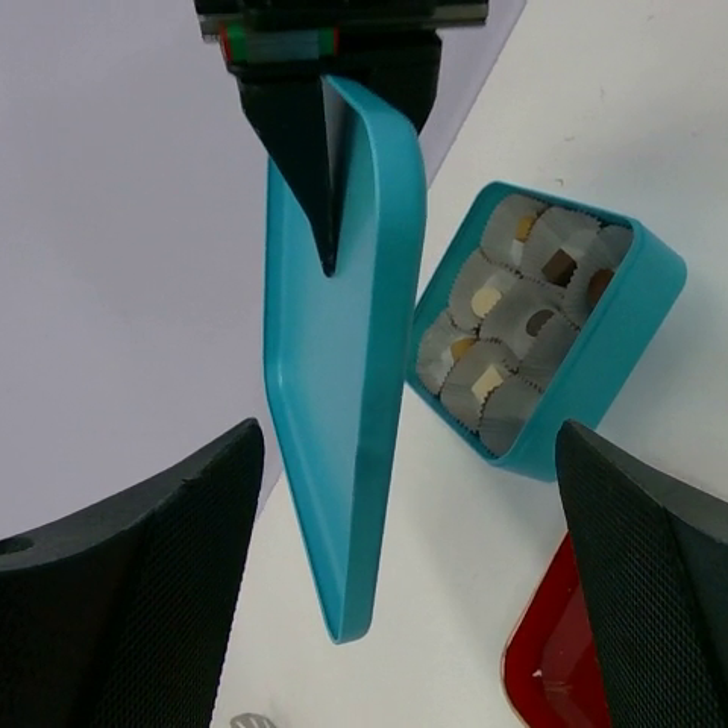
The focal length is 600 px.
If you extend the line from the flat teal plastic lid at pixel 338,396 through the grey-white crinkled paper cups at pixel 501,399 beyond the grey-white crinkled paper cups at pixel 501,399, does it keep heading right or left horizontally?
right
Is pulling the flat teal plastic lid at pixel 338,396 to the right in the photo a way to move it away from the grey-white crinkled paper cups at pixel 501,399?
no
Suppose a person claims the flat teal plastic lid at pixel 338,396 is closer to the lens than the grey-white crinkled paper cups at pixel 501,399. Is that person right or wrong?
right
